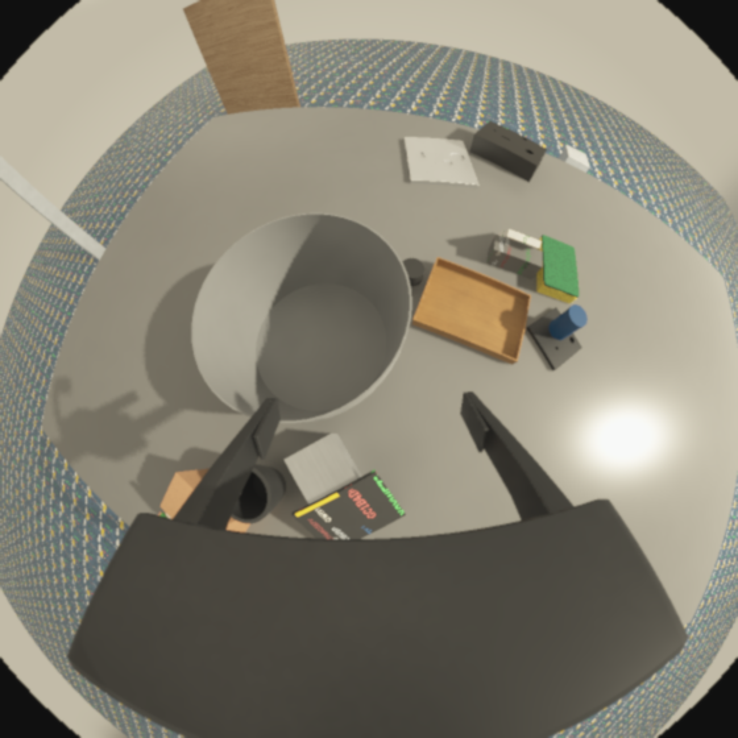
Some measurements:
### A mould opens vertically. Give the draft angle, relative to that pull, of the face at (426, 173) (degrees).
About 89 deg

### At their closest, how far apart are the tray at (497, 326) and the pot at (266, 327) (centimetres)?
About 3.3 centimeters

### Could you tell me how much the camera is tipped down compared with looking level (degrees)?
About 76 deg

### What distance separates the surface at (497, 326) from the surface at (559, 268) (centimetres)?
About 16.0 centimeters

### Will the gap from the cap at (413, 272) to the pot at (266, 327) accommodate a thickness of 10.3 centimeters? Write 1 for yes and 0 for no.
0

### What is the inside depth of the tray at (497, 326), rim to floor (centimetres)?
About 1.6 centimeters

